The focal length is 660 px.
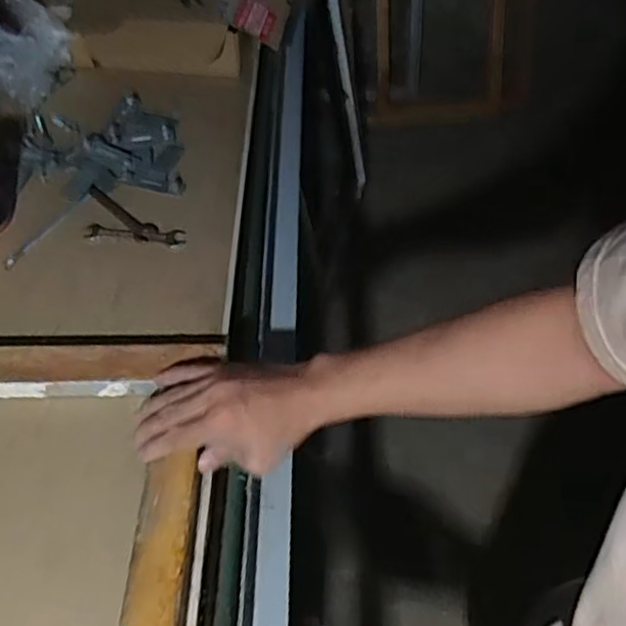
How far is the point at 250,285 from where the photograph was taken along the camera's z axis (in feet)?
2.327

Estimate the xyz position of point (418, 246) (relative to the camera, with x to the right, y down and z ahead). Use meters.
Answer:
(0.337, -0.218, 2.100)

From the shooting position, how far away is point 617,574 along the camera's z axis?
41.3cm

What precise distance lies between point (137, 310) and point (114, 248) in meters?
0.086

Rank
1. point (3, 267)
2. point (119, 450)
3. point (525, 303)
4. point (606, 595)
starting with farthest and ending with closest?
point (3, 267) > point (119, 450) > point (525, 303) > point (606, 595)

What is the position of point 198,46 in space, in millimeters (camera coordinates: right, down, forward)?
(-149, -347, 831)

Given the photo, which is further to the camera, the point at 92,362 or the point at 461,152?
the point at 461,152

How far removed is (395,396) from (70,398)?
0.292 metres

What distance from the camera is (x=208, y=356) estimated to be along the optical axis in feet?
1.973

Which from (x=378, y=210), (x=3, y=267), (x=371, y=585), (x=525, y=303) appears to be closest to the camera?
(x=525, y=303)

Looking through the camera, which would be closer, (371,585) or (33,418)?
(33,418)

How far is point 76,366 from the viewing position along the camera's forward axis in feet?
1.952

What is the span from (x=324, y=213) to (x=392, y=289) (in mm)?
364

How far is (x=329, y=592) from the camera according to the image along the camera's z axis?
138.8cm

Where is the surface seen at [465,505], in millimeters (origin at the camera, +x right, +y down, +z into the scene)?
(334, 415, 1493)

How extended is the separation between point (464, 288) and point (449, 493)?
85.5 cm

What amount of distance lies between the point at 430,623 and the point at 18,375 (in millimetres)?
1074

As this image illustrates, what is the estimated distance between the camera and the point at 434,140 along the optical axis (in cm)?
196.9

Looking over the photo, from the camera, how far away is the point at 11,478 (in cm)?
56.0

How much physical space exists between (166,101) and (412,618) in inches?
43.13

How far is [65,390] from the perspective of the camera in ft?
1.958

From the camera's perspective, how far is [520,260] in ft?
7.187

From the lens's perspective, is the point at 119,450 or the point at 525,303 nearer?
the point at 525,303
